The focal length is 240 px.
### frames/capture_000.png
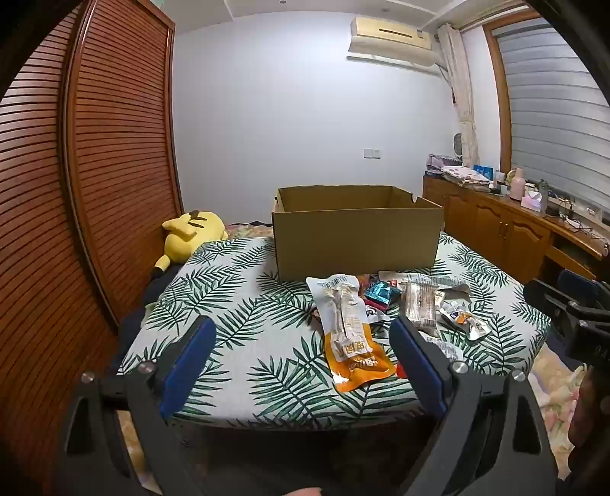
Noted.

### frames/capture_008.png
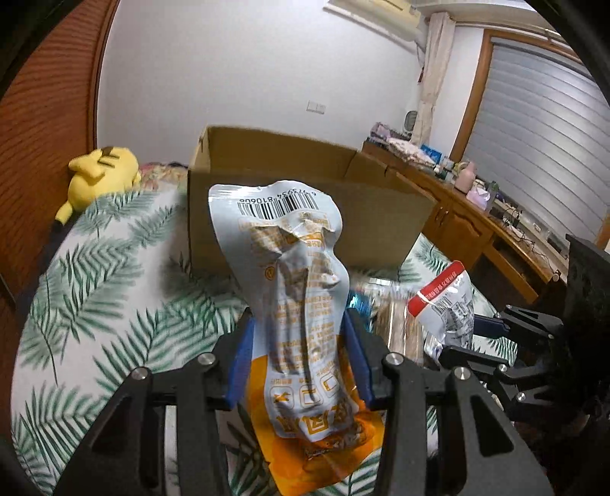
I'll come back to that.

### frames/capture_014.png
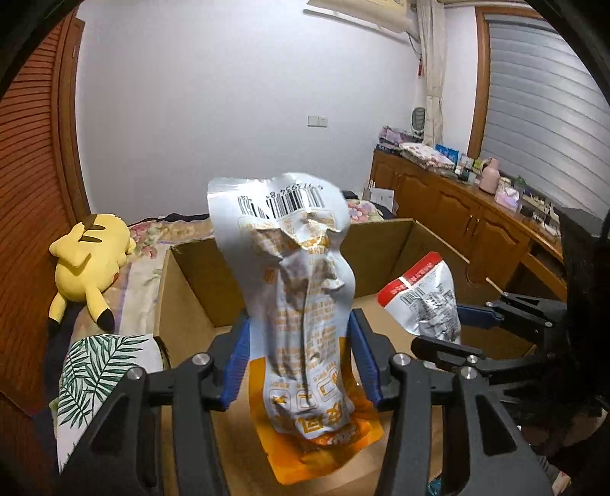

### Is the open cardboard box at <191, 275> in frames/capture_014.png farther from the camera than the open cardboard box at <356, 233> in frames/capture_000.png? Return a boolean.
false

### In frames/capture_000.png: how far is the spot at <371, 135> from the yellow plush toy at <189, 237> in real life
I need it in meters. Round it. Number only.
1.9

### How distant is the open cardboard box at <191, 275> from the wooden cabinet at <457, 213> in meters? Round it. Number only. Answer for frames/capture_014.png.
1.5

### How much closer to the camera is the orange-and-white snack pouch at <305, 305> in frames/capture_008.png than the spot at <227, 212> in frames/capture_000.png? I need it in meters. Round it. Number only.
2.1

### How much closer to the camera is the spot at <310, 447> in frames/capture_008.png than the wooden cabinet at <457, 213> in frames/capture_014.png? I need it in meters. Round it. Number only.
1.2

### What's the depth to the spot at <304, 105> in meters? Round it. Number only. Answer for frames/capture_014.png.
1.6

